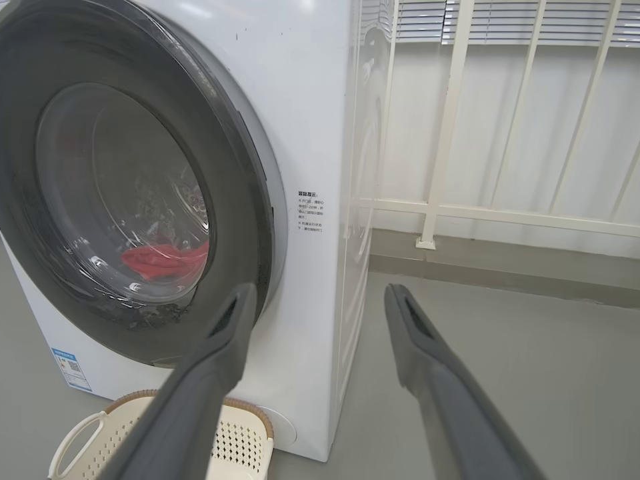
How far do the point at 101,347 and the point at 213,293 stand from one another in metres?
0.326

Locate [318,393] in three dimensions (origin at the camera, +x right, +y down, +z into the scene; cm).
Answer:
(-0.3, 21.9, 46.5)

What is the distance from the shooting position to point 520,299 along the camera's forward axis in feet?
3.282

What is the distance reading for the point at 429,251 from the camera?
1.152 m

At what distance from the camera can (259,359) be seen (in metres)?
0.469

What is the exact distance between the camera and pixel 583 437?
0.601 m

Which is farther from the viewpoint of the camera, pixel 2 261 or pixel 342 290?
pixel 2 261

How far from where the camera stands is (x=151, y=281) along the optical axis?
50.2 centimetres

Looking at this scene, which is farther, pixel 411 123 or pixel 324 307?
pixel 411 123

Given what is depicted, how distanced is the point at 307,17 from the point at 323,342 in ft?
1.177

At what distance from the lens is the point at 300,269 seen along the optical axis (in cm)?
39.0

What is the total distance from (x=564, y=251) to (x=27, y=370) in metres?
1.642

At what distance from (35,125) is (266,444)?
0.527 metres

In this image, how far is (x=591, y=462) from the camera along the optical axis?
55.6 centimetres

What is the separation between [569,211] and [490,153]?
1.101 feet

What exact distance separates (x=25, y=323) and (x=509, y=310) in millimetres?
1377

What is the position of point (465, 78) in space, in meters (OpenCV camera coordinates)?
(0.447, -0.498, 1.011)

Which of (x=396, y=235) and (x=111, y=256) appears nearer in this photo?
(x=111, y=256)

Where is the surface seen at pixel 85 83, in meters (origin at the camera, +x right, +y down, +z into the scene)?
(-0.265, -0.178, 0.352)

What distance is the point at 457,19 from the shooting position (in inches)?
36.12

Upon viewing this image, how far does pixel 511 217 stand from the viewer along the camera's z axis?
1.074 meters

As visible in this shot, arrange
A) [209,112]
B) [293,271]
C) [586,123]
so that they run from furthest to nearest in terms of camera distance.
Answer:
[586,123] → [293,271] → [209,112]

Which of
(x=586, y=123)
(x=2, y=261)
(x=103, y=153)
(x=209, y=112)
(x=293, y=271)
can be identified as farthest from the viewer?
(x=2, y=261)
